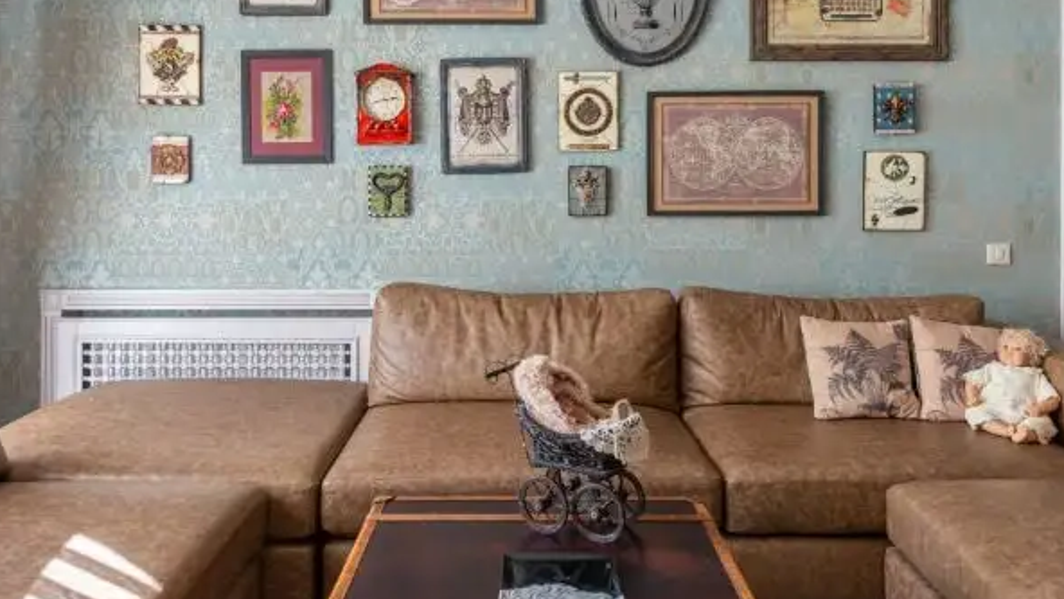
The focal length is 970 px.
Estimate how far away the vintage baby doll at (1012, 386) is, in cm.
298.2
